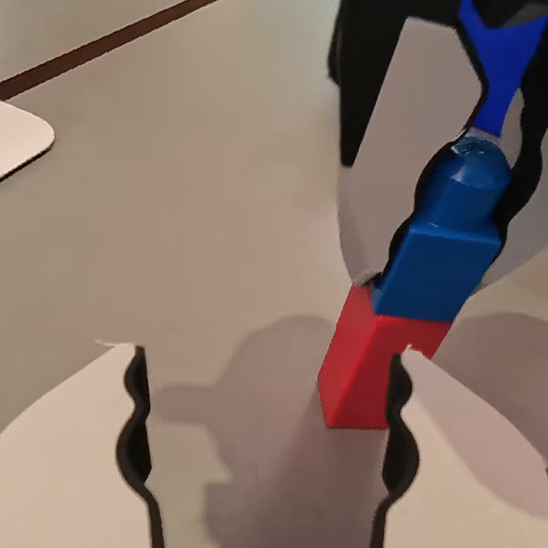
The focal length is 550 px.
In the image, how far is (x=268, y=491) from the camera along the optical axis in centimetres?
22.0

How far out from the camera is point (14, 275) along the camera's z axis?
292 mm

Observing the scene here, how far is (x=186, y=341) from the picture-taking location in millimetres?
279

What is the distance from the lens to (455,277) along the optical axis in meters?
0.192

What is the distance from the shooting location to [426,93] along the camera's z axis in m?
0.155

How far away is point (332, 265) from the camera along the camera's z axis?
1.142 ft

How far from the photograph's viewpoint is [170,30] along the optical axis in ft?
1.870
